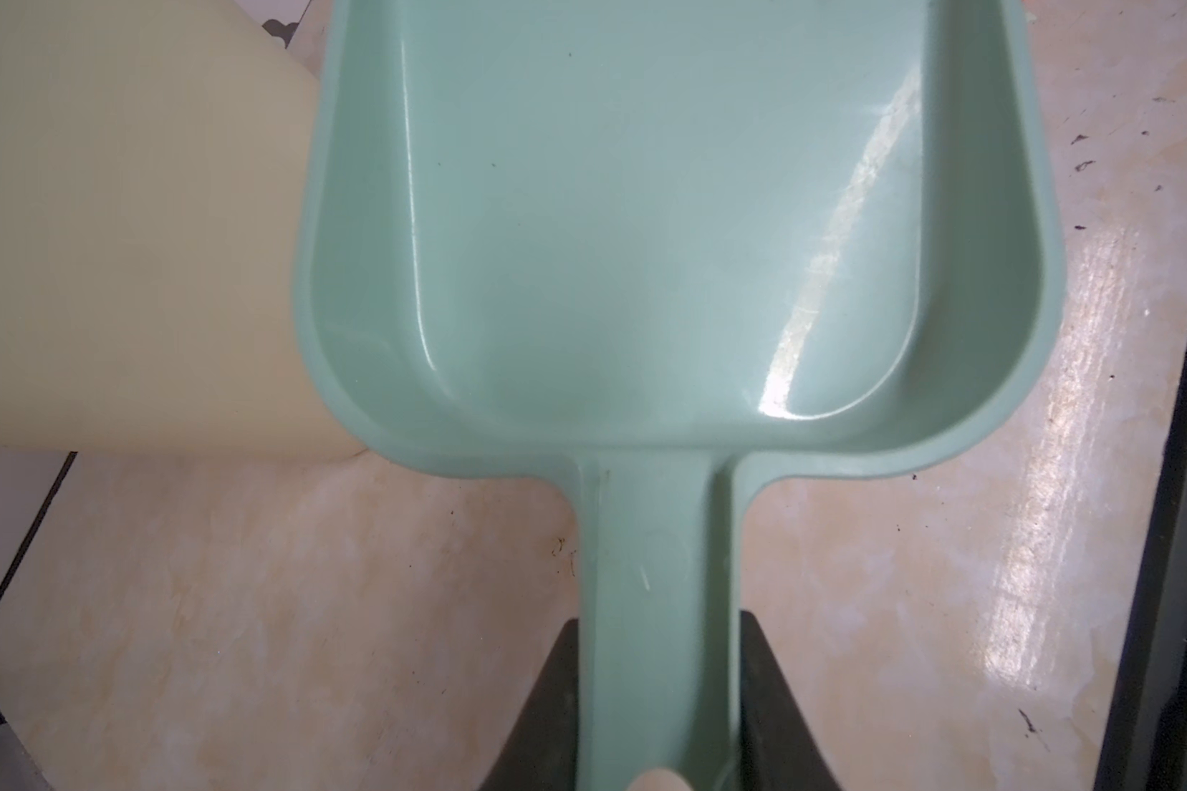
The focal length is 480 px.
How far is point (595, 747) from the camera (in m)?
0.072
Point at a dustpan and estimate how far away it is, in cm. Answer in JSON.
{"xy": [664, 224], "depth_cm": 11.6}
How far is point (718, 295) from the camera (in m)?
0.114
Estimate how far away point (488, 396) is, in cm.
11.9
